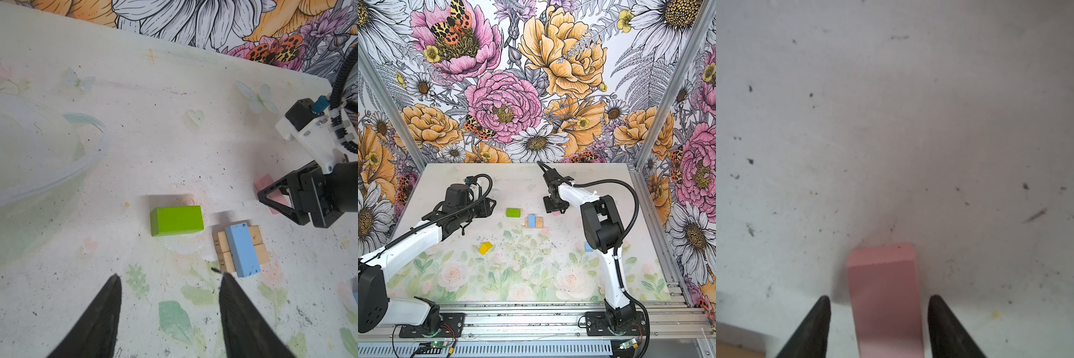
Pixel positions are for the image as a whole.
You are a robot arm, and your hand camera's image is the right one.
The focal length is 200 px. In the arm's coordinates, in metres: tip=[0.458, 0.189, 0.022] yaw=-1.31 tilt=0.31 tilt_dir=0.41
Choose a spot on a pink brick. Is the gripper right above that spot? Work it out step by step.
Pink brick: at (885, 297)
Where the gripper would land: (877, 307)
Offset right in the image ≈ 0.004 m
Offset up in the image ≈ 0.010 m
Image right, in the arm's axes = (cos(yaw), sin(yaw)) = (cos(-1.31), sin(-1.31)) = (0.258, -0.966)
Image up, in the arm's axes = (-sin(yaw), cos(yaw)) = (0.966, 0.258)
Move = offset right · image right + offset up · image up = 0.004 · (0.258, -0.966) + 0.010 · (0.966, 0.258) = (0.011, -0.001) m
New position = tip + move = (0.458, 0.189) + (0.011, -0.001) = (0.469, 0.188) m
Distance to move = √(0.011² + (-0.001)²) = 0.011 m
Lined up (within 0.02 m)? 0.011 < 0.02, so yes
